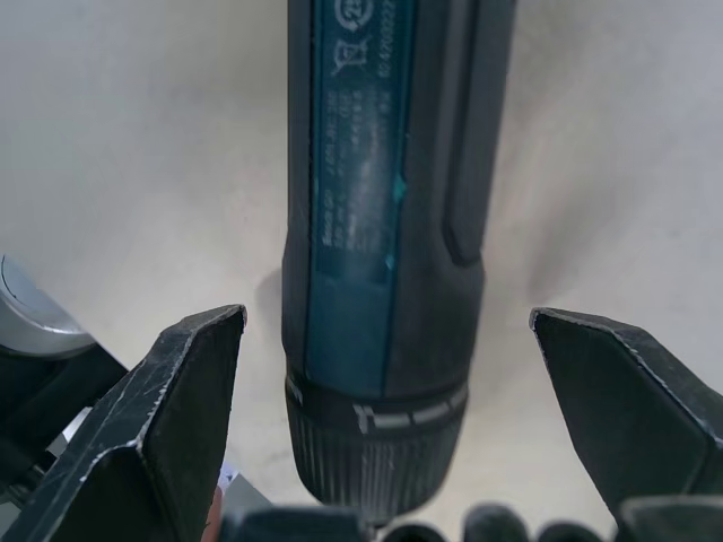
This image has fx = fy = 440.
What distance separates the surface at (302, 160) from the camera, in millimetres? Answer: 71 millimetres.
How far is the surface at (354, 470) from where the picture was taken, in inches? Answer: 3.5 inches.
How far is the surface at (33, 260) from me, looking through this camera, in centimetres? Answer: 12.0 centimetres.
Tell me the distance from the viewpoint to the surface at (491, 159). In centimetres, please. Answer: 7.0 centimetres.
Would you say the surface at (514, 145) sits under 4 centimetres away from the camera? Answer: No.
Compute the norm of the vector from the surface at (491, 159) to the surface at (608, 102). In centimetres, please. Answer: 3.0 centimetres.
